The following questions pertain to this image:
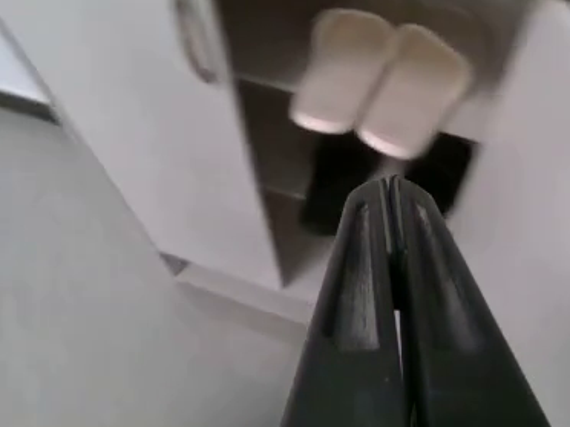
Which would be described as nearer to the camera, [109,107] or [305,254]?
[109,107]

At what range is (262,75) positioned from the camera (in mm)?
582

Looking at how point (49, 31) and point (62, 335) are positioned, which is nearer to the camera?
point (49, 31)

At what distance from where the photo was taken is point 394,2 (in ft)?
2.08

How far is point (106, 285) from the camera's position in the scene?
118.0cm

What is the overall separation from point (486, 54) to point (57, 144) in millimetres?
1149

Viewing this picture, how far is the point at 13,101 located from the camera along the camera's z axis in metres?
1.42

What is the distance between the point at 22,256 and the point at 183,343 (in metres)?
0.45

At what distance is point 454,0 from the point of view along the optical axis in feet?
2.05

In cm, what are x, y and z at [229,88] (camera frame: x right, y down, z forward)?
(-5.4, -12.7, 52.2)

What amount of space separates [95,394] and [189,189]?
1.860 feet

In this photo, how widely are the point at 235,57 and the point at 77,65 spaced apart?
0.17m

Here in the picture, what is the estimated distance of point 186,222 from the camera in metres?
0.88

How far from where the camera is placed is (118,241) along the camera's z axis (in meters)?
1.23

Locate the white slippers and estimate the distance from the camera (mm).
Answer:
(379, 78), 545 mm

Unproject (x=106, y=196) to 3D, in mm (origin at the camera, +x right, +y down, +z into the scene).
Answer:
(-422, -40, 1276)

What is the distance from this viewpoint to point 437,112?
523 millimetres
